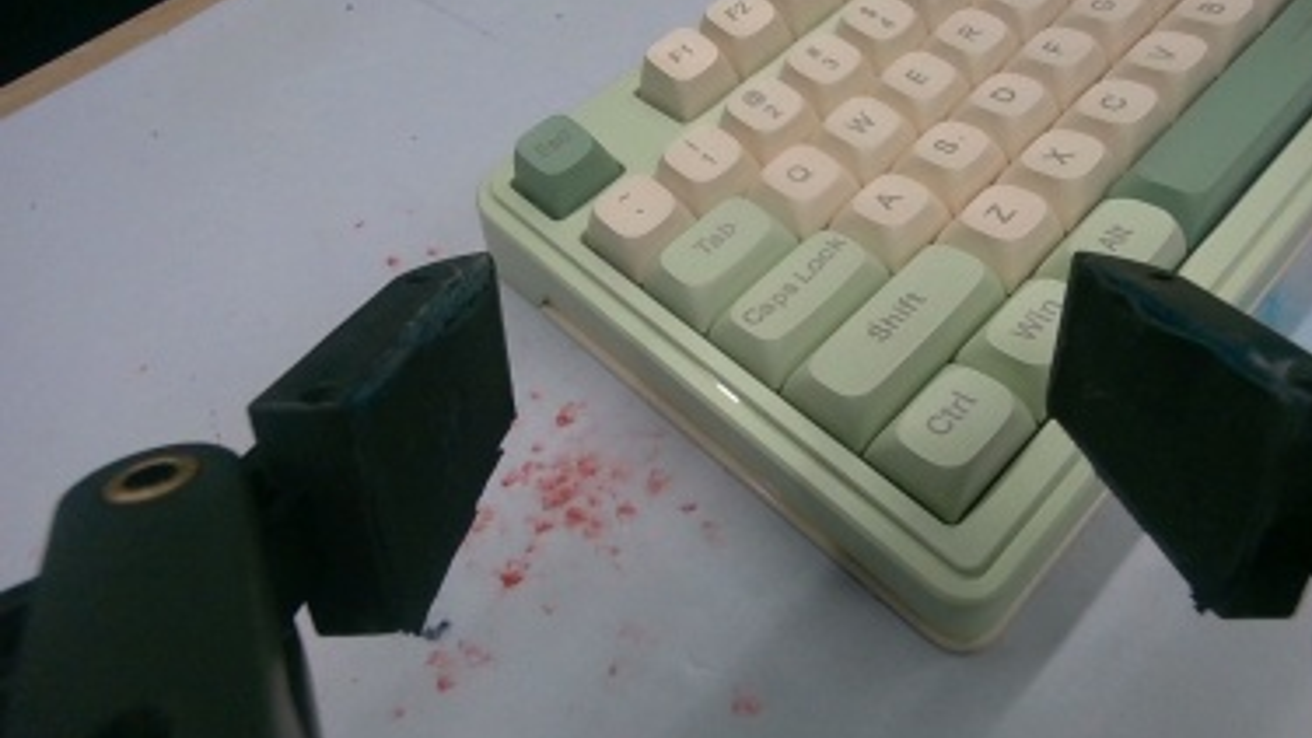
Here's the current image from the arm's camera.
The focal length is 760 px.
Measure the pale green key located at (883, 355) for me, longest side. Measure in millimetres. 41 mm.
